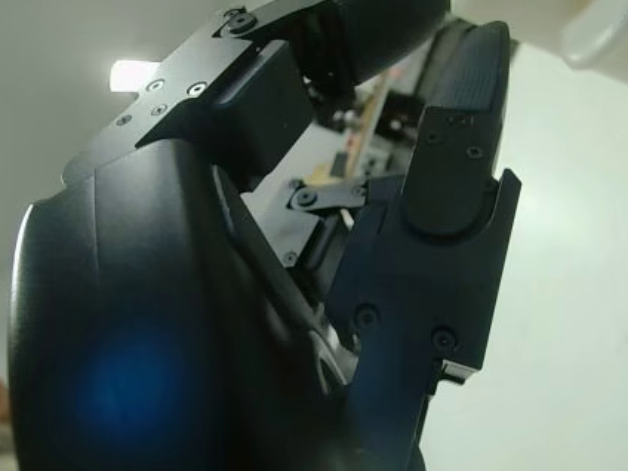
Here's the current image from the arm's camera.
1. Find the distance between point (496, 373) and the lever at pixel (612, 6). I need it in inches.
Estimated: 12.6 inches.
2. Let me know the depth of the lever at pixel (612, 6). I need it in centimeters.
It's 13.1 centimeters away.
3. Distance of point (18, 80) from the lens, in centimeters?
That's 280.6 centimeters.
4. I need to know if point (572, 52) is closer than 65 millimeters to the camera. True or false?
False
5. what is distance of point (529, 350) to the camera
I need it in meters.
Its depth is about 0.340 meters.
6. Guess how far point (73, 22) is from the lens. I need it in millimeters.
It's roughly 2892 millimeters from the lens.
